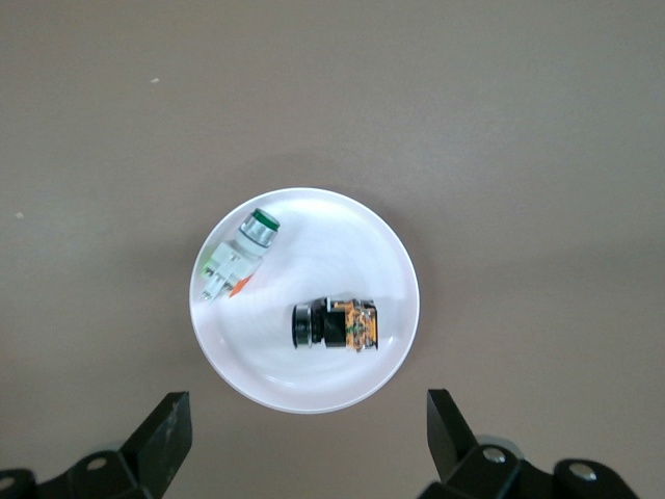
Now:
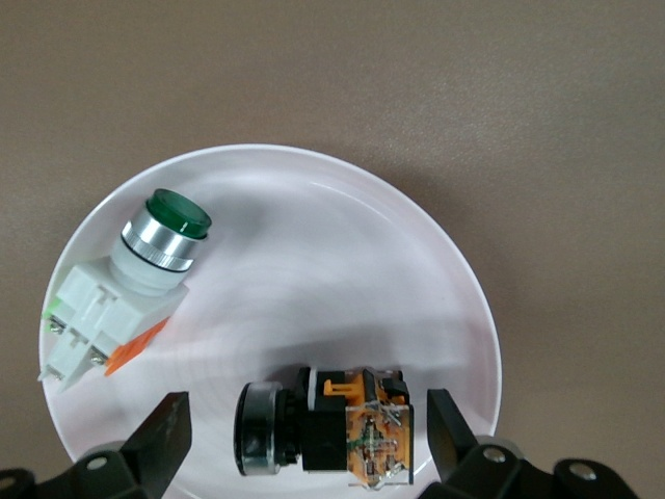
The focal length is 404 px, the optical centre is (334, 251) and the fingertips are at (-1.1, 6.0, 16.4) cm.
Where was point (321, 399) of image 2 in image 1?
[333, 309]
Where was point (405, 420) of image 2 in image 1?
[373, 317]
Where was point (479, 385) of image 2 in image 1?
[409, 306]
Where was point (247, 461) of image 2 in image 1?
[298, 340]
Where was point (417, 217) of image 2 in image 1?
[380, 224]
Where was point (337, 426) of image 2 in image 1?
[341, 319]
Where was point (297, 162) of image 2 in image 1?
[321, 196]
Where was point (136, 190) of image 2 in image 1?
[245, 208]
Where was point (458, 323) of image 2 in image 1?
[400, 278]
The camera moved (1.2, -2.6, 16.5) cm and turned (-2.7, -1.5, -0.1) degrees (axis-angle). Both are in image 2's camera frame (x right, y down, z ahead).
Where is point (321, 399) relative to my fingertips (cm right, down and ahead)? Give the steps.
Match in image 1: (333, 309)
Lens distortion: small
With the camera's turn undone = (333, 309) rotated by (2.7, 1.5, 0.1) degrees = (343, 290)
Disparity in y = 290 - 399 = -109 px
Pixels from centre = 290 - 251 = 39 px
Depth = (focal length × move down - pixels from centre × move ahead) / disparity = (404 × (-2.6) - 39 × 16.5) / (-109) = (-1050.4 - 643.5) / (-109) = -1693.9 / (-109) = 15.5 cm
Right of the camera = (x - centre x) × depth / focal length = (321 - 334) × 15.5 / 404 = -0.5 cm
Down from the camera = (y - centre y) × depth / focal length = (399 - 251) × 15.5 / 404 = 5.7 cm
Offset = (right, down, depth) - fingertips = (-0.5, 5.7, 15.5) - (-1.1, 6.0, 16.4) = (0.6, -0.3, -0.9) cm
Between the fingers? yes
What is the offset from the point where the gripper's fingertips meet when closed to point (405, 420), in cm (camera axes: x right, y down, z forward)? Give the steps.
Match in image 1: (373, 317)
Lens distortion: small
With the camera's turn undone = (373, 317) rotated by (2.7, 1.5, 0.1) degrees = (383, 298)
Disparity in y = 298 - 420 = -122 px
Pixels from centre = 298 - 251 = 47 px
Depth = (focal length × move down - pixels from centre × move ahead) / disparity = (404 × (-2.6) - 47 × 16.5) / (-122) = (-1050.4 - 775.5) / (-122) = -1825.9 / (-122) = 15.0 cm
Right of the camera = (x - centre x) × depth / focal length = (405 - 334) × 15.0 / 404 = 2.6 cm
Down from the camera = (y - centre y) × depth / focal length = (420 - 251) × 15.0 / 404 = 6.3 cm
Offset = (right, down, depth) - fingertips = (2.6, 6.3, 15.0) - (-1.1, 6.0, 16.4) = (3.7, 0.3, -1.4) cm
Between the fingers? maybe
